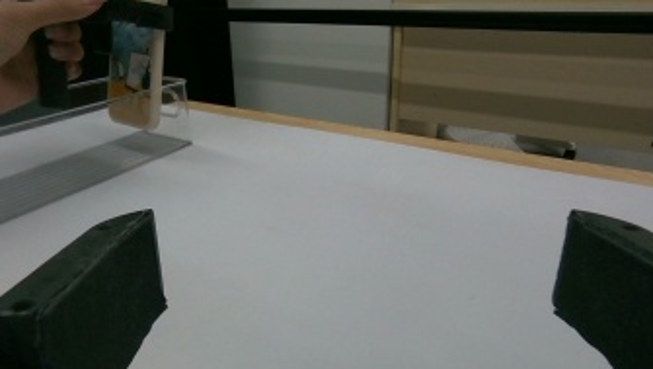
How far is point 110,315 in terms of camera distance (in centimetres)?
7.2

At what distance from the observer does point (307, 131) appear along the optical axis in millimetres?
529

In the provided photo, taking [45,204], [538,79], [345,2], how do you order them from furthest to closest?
[345,2] > [538,79] > [45,204]

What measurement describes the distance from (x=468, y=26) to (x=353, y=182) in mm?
839

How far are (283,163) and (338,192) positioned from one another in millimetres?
88

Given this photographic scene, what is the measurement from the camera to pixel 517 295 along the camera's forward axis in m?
0.25

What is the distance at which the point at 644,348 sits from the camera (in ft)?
0.24

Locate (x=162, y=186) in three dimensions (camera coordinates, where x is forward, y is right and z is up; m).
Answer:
(0.395, -0.154, -0.002)

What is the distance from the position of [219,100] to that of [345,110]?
501 mm

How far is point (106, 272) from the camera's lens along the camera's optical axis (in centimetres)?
7.2

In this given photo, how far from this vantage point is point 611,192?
36.4cm

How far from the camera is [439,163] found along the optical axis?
16.84 inches

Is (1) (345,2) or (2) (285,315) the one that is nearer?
(2) (285,315)

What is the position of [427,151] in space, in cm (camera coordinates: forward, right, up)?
(45.8, 10.8, 3.5)

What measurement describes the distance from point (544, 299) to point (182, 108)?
1.308 feet

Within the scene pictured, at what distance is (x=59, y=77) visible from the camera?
1.269 ft

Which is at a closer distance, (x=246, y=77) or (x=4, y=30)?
(x=4, y=30)
